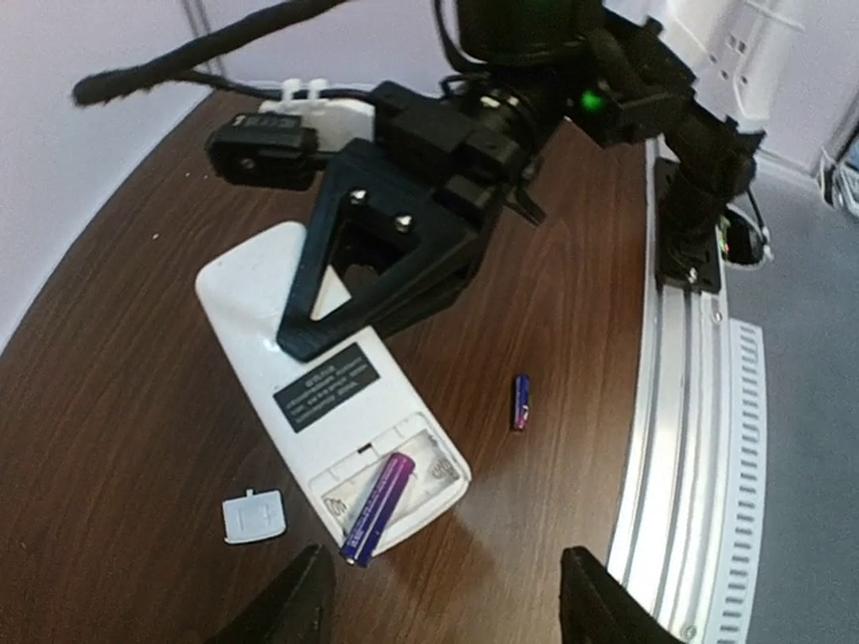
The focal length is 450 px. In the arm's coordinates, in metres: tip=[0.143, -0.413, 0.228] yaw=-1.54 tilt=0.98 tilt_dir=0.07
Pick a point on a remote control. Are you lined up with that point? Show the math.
Remote control: at (329, 389)
Going straight down, the gripper lands at: (463, 582)
Gap right in the image ~ -0.044 m
Gap up in the image ~ 0.061 m
Image right, in the arm's axes = (cos(yaw), sin(yaw)) = (cos(-1.54), sin(-1.54)) = (0.031, -1.000)
Image up, in the arm's axes = (-sin(yaw), cos(yaw)) = (1.000, 0.031)
Move = gap right * image right + gap up * image up = -0.044 * (0.031, -1.000) + 0.061 * (1.000, 0.031) = (0.060, 0.046) m
Goal = tip + move = (0.143, -0.413) + (0.060, 0.046) = (0.203, -0.367) m
Distance to move = sqrt(0.060**2 + 0.046**2) = 0.076 m
Lined up (within 0.02 m)? 0.076 >= 0.02, so no
